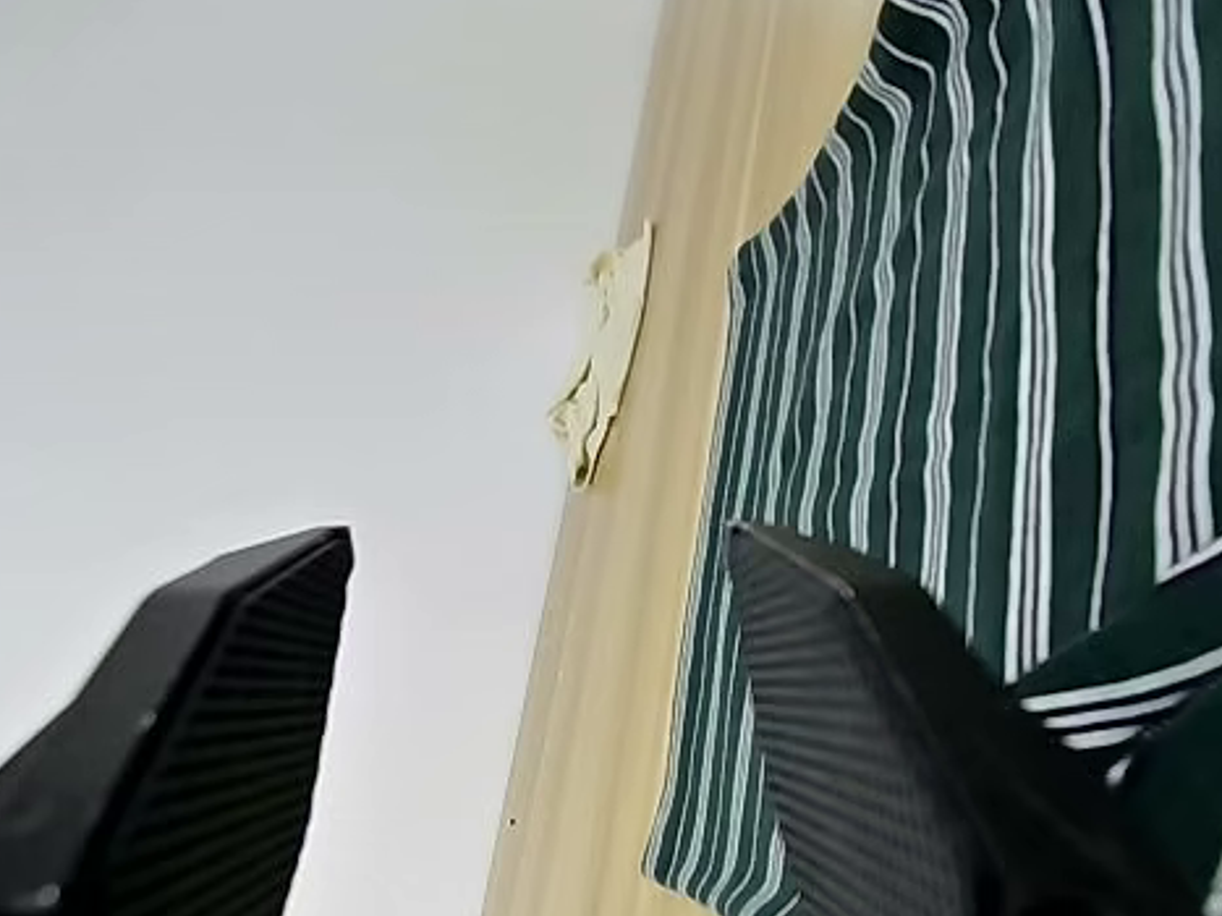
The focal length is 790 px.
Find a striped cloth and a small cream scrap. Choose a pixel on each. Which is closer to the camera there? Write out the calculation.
Striped cloth: pixel (1027, 299), depth ≈ 17.4 cm
Small cream scrap: pixel (595, 365), depth ≈ 69.6 cm
Depths: 17.4 < 69.6
Closer: striped cloth
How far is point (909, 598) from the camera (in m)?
0.07
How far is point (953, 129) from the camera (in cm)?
22.1
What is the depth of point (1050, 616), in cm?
14.8
